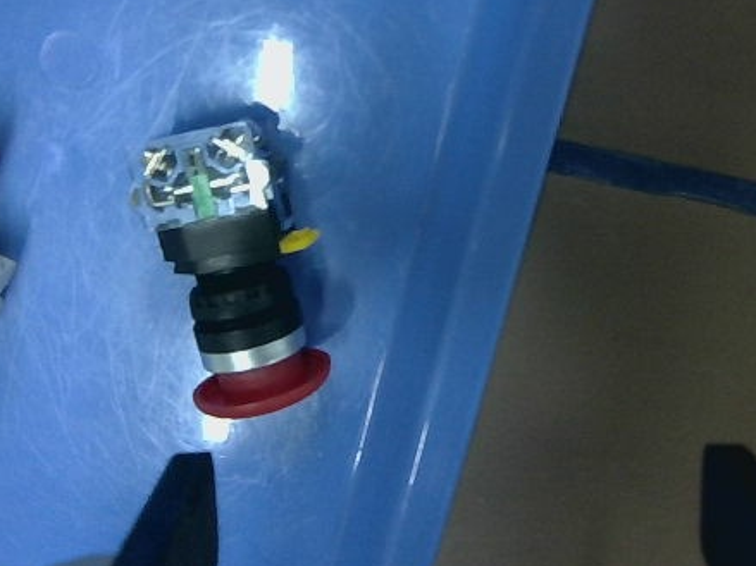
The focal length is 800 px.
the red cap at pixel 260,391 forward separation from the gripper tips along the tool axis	4.1 centimeters
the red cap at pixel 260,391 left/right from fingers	4.5 centimeters left
